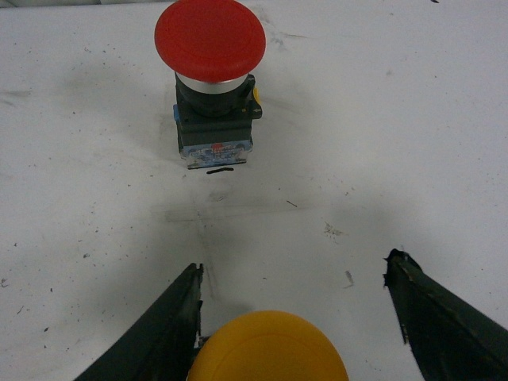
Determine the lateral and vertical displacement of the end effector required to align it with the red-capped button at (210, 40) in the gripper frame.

2.3cm left, 6.1cm up.

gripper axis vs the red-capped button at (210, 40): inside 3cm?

No.

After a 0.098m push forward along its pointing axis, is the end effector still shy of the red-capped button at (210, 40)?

No.

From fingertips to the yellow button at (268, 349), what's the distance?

3.2cm.

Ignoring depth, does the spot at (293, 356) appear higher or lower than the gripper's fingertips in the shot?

Lower.

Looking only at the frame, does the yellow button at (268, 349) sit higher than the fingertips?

No.

